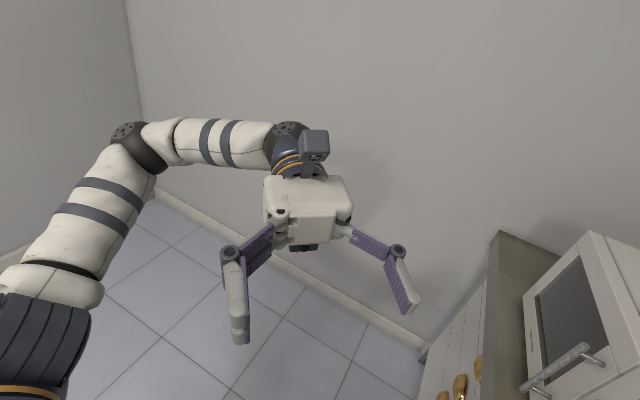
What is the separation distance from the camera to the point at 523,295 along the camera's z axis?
2.700ft

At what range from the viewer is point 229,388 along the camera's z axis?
1.275m

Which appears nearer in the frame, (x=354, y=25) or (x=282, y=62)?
(x=354, y=25)

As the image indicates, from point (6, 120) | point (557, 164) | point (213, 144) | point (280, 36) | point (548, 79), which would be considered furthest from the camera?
point (6, 120)

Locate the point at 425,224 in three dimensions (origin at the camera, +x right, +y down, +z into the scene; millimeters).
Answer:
(431, 100, 1228)

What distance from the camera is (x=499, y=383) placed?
0.632 metres

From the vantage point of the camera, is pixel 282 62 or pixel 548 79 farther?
pixel 282 62

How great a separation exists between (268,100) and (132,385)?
4.270 feet

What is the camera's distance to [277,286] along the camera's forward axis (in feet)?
5.652

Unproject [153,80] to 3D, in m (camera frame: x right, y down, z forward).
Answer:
(-0.881, -0.633, 1.590)

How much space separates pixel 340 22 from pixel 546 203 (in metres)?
0.914

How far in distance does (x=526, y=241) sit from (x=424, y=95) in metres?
0.632

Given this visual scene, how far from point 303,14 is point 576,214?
3.719 ft

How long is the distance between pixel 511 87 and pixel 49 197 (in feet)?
6.718

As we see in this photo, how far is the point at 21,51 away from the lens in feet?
3.896

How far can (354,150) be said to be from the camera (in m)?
1.225

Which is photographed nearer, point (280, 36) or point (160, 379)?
point (280, 36)

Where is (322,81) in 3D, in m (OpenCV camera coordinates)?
(0.010, -0.455, 1.153)

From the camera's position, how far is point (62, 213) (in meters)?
0.372

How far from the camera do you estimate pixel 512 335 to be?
0.736m

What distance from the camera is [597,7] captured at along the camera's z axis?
73.5cm

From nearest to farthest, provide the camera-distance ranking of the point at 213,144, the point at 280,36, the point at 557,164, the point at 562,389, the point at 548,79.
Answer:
the point at 213,144, the point at 562,389, the point at 548,79, the point at 557,164, the point at 280,36

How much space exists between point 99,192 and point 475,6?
3.295 ft
